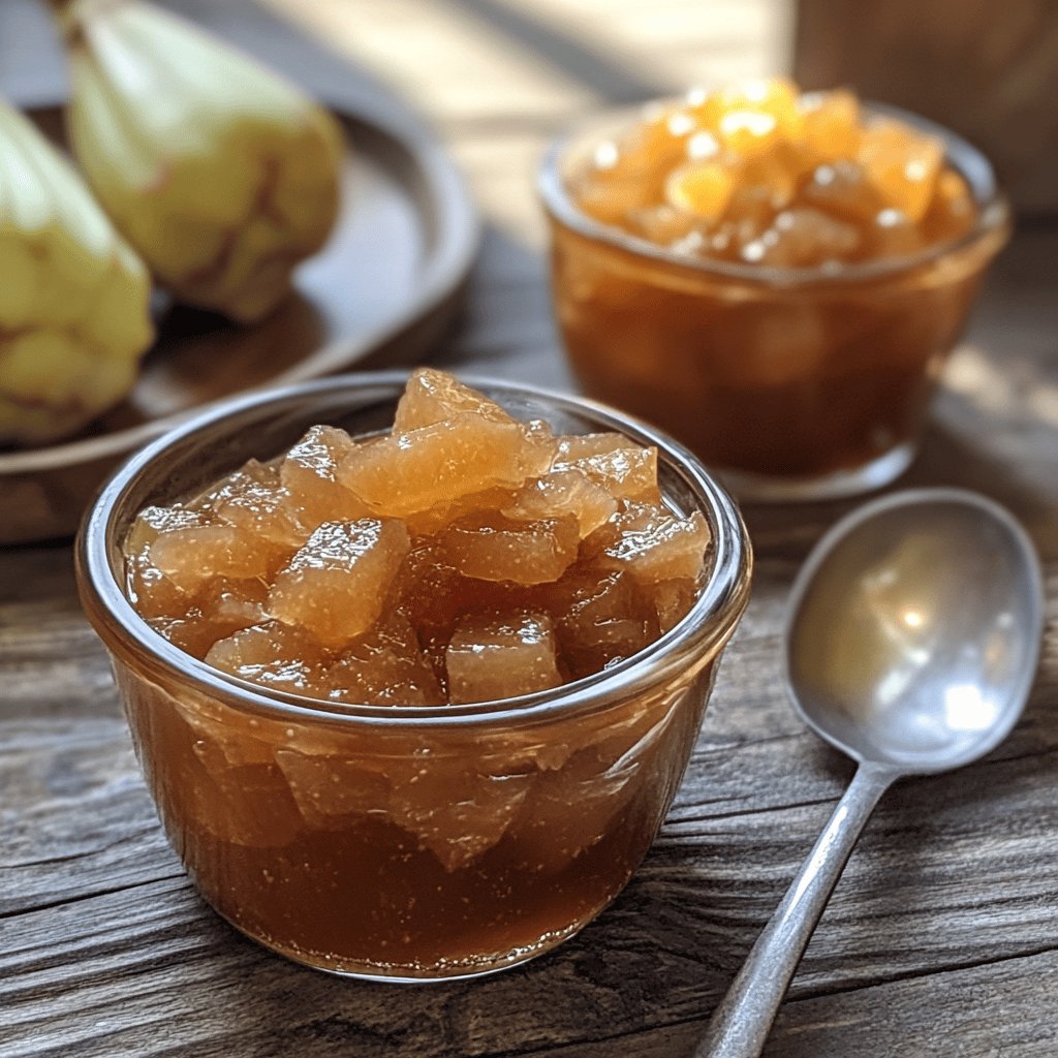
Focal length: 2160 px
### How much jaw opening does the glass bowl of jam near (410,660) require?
8.7 centimetres

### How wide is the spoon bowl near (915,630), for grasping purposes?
4.6 centimetres

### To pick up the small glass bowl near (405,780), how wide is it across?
8.6 centimetres

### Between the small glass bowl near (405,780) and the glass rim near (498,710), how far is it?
1.6 centimetres

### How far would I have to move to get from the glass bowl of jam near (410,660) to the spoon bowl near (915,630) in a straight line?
12.2 centimetres

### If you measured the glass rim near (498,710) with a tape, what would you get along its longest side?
9.6 centimetres

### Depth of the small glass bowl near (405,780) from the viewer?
29.3 centimetres

